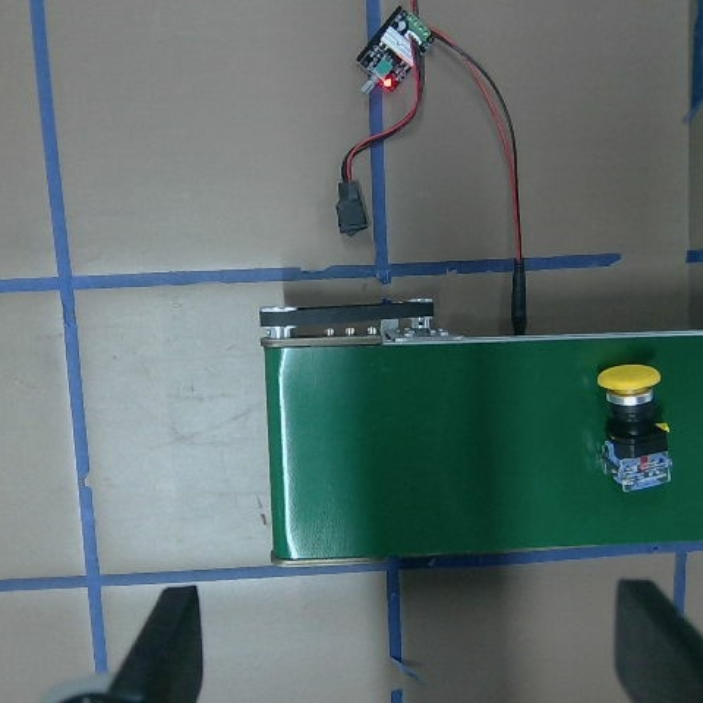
measured fingertip distance to the yellow button located at <630, 380>:
34.4cm
